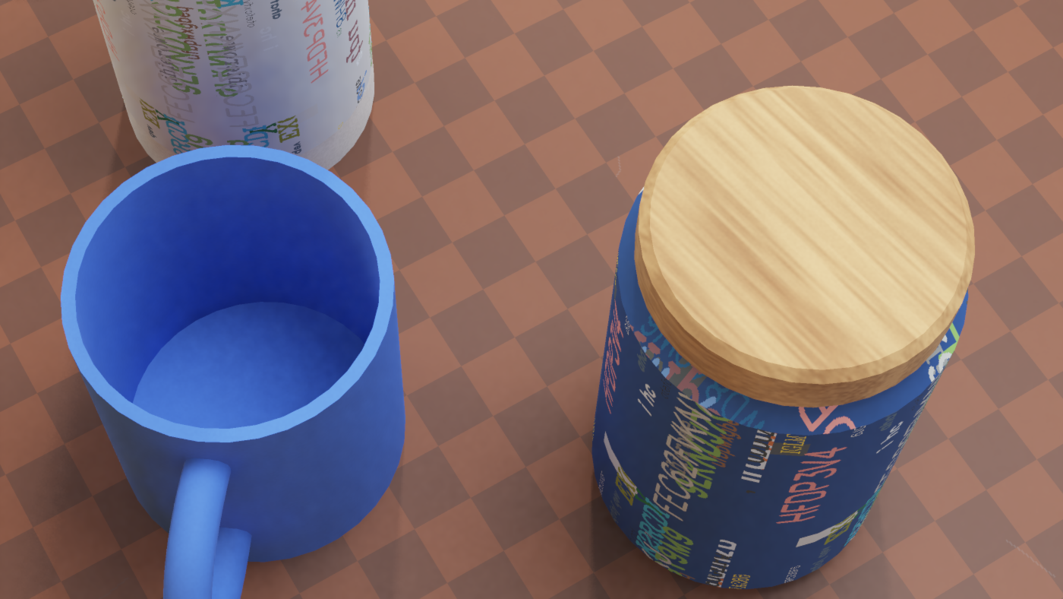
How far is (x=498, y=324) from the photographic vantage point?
0.497m

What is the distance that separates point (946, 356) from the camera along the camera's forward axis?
0.383 m

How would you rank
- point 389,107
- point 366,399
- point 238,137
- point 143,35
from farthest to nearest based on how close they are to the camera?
point 389,107 > point 238,137 > point 143,35 > point 366,399

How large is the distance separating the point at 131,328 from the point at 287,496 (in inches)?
2.46

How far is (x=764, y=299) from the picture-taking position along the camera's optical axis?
366 millimetres

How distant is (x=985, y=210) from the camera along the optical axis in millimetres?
515

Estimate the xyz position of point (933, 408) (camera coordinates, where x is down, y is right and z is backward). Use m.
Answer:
(0.027, 0.100, -0.490)

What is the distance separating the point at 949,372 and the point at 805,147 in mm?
134

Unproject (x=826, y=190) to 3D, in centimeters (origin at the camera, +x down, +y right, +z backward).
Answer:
(-2.1, 5.7, -37.6)

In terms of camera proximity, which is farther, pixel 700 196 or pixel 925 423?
pixel 925 423

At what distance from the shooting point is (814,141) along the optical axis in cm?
38.1

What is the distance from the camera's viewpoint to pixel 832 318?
0.364 metres

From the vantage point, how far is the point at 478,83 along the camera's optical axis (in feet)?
1.734

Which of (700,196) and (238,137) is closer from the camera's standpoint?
(700,196)

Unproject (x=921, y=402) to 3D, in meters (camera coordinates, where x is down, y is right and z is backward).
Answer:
(0.020, 0.078, -0.391)

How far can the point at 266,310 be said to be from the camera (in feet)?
1.617

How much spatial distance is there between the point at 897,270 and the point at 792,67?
0.174 meters

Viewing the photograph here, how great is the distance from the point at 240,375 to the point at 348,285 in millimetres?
40

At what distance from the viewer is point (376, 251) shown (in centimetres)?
42.0

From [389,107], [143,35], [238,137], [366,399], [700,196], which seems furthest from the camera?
[389,107]

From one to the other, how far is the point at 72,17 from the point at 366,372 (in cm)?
18.0

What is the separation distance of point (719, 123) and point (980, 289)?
0.490 ft

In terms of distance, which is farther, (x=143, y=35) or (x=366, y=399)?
(x=143, y=35)
